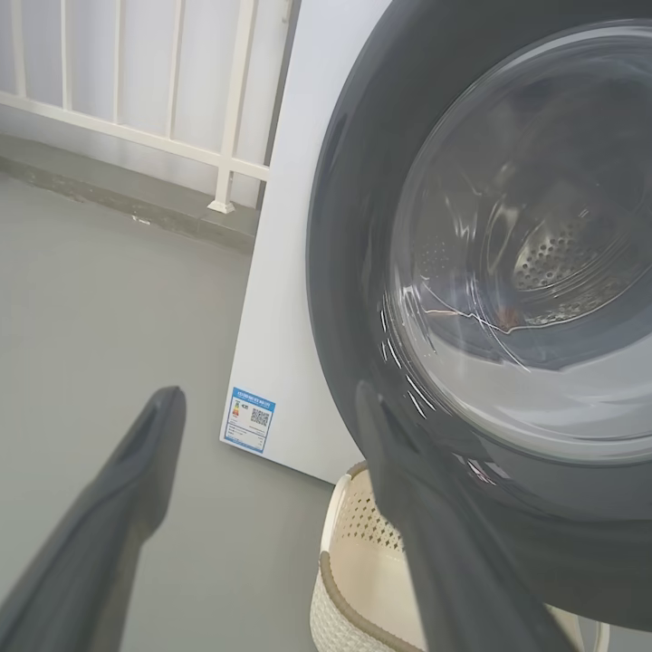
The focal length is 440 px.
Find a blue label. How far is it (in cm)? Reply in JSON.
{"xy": [251, 419], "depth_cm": 63.8}
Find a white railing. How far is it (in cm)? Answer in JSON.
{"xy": [119, 127], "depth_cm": 123.1}
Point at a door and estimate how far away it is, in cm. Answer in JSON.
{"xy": [608, 244], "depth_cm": 43.4}
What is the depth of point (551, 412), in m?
0.512
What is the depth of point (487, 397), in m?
0.526
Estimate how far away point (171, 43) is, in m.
1.092
